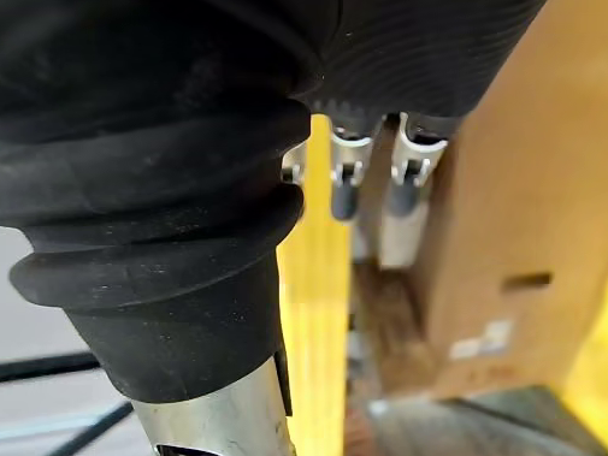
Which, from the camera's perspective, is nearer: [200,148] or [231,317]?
[200,148]

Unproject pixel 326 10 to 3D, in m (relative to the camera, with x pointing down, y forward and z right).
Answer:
(-0.035, 0.062, 0.004)

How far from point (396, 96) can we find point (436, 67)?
0.50 inches

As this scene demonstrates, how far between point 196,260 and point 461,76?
0.239 feet

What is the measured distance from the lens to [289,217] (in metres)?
0.074

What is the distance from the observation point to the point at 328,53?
7.5cm

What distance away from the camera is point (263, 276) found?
0.077 meters

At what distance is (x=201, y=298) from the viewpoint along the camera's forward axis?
6.9 centimetres

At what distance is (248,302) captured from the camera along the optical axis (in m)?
0.076

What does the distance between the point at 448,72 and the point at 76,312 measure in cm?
9.3

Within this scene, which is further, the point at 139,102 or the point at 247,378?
the point at 247,378

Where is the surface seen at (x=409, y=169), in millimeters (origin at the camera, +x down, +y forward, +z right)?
(-26, 167, 47)

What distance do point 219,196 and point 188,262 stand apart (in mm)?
12

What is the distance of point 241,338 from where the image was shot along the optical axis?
0.258ft

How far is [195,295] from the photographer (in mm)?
68

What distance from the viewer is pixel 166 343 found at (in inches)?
2.81

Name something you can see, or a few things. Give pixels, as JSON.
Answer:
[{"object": "pale label", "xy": [474, 344]}, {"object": "cardboard box", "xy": [521, 136]}]
